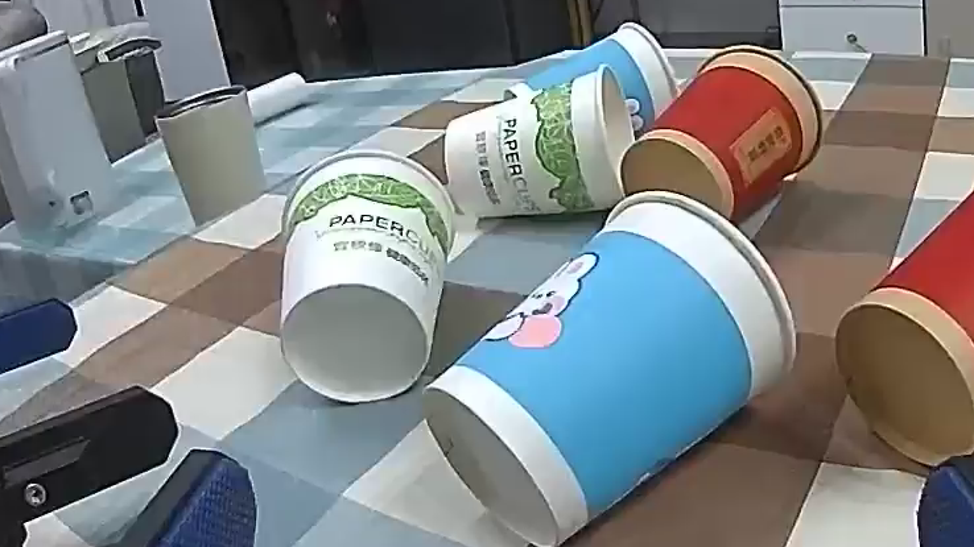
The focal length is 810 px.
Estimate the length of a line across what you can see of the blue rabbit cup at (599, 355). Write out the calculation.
Actual size ≈ 6.0 cm
Edge pixels: (534, 288), (690, 449)
Apparent size = sqrt((690 - 534)^2 + (449 - 288)^2) = 224 px
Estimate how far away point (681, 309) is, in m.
0.206
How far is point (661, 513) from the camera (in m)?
0.215
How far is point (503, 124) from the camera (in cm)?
38.4
